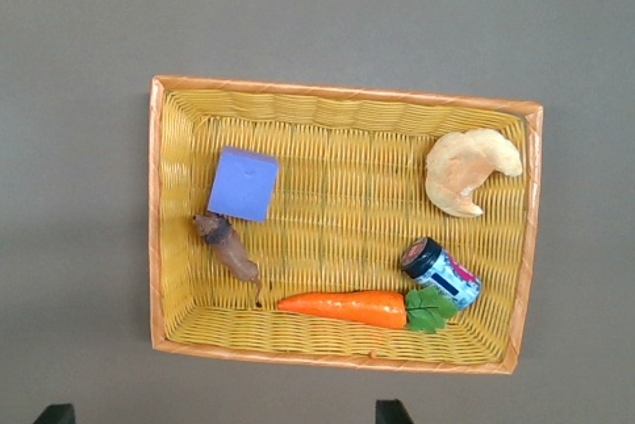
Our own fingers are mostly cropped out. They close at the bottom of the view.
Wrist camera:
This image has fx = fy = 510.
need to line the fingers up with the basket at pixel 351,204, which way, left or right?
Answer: Confirmed: right.
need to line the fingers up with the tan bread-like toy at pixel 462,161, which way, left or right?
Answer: Confirmed: right.
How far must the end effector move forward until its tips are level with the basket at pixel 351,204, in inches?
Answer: Estimated 16.3in.
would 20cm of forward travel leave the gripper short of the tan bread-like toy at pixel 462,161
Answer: yes
